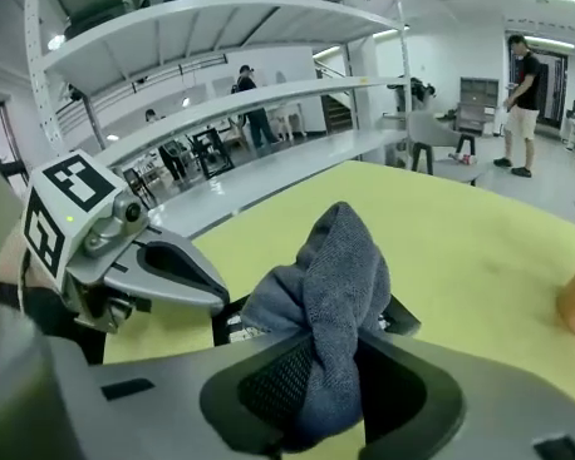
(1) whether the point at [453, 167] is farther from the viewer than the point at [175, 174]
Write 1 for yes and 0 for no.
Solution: 0
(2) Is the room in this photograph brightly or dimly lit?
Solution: Brightly lit
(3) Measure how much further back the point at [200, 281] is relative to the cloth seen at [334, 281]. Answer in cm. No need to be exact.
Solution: 8 centimetres
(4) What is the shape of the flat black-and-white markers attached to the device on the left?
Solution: The black-and-white markers are square.
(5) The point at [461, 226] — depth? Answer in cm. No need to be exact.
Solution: 18 centimetres
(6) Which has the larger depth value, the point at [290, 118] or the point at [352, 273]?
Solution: the point at [290, 118]
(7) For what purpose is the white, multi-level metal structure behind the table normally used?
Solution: Storing items on shelves
